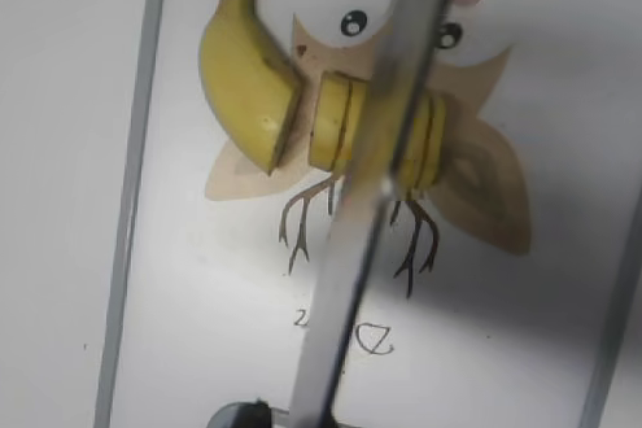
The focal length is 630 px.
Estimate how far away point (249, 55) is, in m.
0.238
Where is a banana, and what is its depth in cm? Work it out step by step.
Position in the image: (252, 84)
Edge pixels: (208, 103), (288, 60)
Size in the image = √((288 - 208)² + (103 - 60)²) = 91 px
True size ≈ 3.5 cm
Depth = focal length · true size / size in the image = 630 · 3.5 / 91 = 24.2 cm
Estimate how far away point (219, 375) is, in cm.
29.6
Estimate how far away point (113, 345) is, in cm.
30.1
